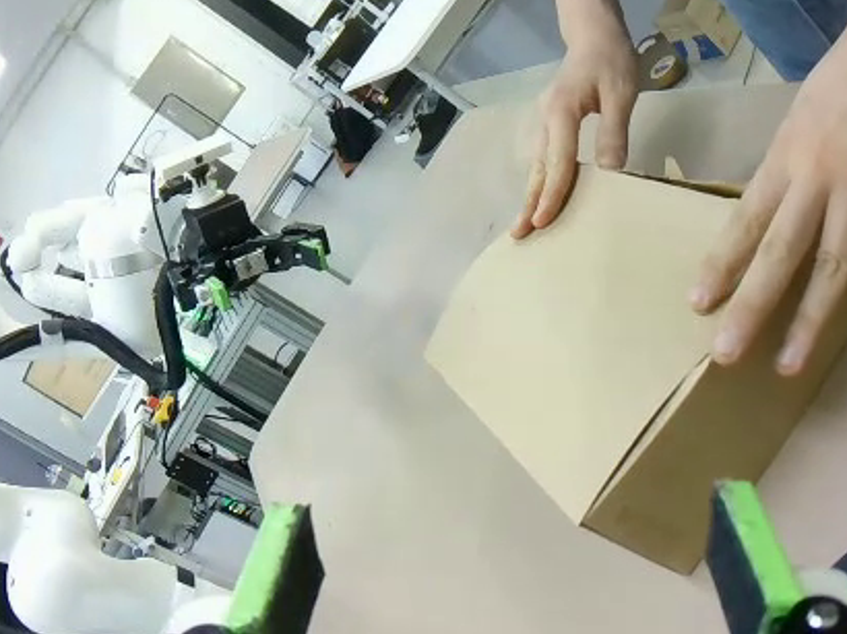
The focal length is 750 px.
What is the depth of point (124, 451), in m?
2.306
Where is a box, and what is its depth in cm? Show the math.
Pixel: (571, 341)
Opposite edges: (538, 479), (733, 207)
Span in the image = sqrt((733 - 538)^2 + (479 - 207)^2) = 335 px
True span: about 17.1 cm
Depth = focal length * true span / span in the image = 750 * 17.1 / 335 = 38.3 cm
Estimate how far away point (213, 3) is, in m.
5.425
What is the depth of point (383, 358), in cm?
83.2
